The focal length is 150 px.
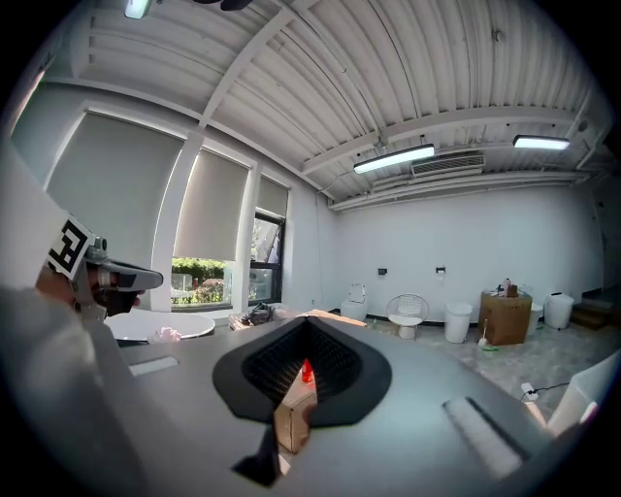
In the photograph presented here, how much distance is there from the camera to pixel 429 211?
2.445 m

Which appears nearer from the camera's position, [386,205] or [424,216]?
[424,216]

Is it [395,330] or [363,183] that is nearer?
[395,330]

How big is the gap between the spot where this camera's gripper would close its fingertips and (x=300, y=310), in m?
2.692

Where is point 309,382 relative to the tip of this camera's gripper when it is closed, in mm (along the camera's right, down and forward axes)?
(14, 616, 458)

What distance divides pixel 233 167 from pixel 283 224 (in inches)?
51.22

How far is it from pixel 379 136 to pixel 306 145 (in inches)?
44.51

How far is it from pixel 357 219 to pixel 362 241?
1.818ft

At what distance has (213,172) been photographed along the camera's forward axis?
166.9 centimetres

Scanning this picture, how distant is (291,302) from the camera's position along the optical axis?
94.82 inches

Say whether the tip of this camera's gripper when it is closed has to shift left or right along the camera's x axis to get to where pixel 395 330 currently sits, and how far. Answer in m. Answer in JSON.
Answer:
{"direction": "right", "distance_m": 1.547}

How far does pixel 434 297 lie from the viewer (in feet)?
7.193

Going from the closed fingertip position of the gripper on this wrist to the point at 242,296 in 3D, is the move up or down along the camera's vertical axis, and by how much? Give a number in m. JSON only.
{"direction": "down", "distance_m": 0.586}

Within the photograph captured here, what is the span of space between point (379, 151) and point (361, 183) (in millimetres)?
1061

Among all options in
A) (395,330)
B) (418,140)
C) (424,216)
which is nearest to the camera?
(418,140)

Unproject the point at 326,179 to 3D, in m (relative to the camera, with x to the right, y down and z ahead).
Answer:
(0.400, -1.429, 2.939)

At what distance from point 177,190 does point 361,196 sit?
10.494ft

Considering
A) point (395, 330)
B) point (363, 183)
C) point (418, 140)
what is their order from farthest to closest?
1. point (363, 183)
2. point (395, 330)
3. point (418, 140)

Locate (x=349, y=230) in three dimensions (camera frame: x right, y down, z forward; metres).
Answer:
(1.052, -0.396, 3.571)

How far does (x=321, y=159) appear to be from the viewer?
86.27 inches

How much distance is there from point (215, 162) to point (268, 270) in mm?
1924

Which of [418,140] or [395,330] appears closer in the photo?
[418,140]

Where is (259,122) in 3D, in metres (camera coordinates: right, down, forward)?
(-0.652, -1.677, 1.589)

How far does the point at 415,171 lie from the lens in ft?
6.732

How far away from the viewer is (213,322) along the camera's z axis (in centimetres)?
113.8

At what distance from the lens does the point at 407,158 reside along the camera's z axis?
1.654 metres

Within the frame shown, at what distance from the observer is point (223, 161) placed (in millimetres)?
1764
